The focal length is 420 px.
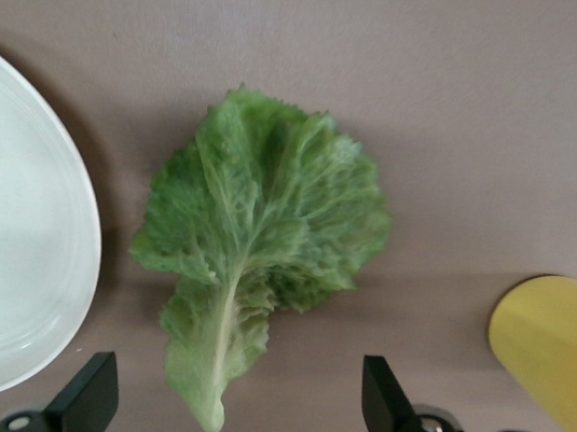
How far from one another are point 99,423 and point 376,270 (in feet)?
0.508

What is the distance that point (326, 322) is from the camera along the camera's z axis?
242mm

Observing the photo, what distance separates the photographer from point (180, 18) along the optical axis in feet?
0.630

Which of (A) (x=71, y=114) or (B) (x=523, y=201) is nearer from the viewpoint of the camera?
(A) (x=71, y=114)

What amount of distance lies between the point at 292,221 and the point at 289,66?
0.247ft

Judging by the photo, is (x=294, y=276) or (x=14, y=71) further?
(x=294, y=276)

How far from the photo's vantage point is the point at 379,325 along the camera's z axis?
244 millimetres

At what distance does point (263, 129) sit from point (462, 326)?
0.163 metres

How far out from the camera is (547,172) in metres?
0.225

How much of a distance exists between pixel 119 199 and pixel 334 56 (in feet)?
0.429

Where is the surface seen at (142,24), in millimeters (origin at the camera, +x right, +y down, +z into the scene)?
(-68, -90, 191)

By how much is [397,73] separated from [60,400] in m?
0.192

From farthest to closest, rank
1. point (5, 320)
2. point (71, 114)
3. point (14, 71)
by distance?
1. point (5, 320)
2. point (71, 114)
3. point (14, 71)

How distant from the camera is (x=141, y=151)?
0.208 m

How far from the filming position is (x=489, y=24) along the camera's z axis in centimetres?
20.2

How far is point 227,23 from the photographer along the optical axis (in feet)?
0.636

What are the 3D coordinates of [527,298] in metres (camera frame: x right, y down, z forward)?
(0.130, 0.045, 0.231)

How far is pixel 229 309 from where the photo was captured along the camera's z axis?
0.692 ft

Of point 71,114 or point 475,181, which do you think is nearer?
point 71,114

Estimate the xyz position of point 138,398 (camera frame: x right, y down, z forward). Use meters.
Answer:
(-0.091, 0.110, 0.248)

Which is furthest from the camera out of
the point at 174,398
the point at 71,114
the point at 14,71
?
the point at 174,398

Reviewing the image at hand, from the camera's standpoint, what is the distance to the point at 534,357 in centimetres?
20.9

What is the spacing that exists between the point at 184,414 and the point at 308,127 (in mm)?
188
